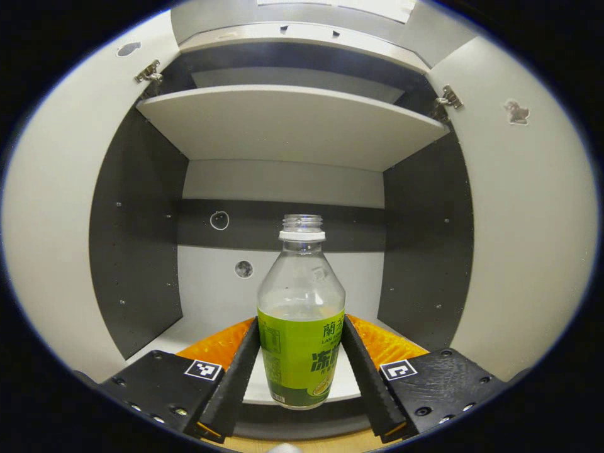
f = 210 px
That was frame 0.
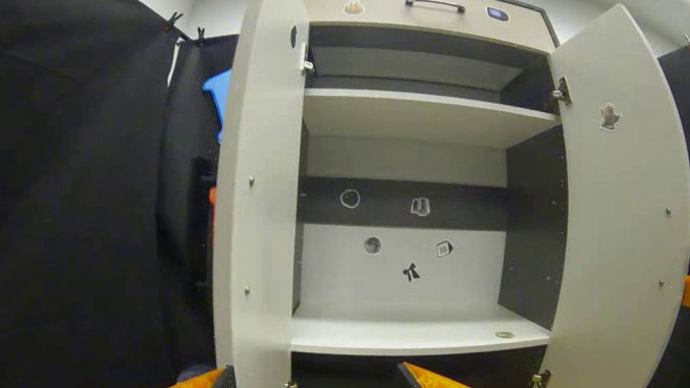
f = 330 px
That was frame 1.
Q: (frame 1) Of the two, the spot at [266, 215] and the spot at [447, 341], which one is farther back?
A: the spot at [447, 341]
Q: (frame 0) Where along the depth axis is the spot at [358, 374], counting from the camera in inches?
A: 3.1 inches
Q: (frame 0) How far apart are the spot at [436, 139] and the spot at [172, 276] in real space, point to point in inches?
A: 23.3 inches
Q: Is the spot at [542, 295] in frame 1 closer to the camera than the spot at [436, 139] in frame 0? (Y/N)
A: N
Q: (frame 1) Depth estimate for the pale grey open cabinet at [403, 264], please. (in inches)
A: 27.8 inches
